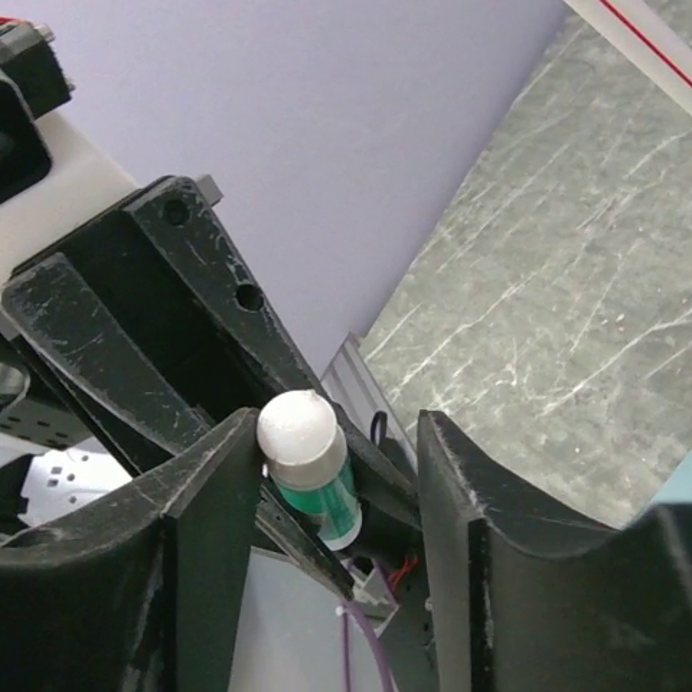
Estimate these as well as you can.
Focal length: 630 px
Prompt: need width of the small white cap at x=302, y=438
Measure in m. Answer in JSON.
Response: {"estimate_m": 0.017}

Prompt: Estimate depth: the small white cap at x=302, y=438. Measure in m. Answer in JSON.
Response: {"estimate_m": 0.132}

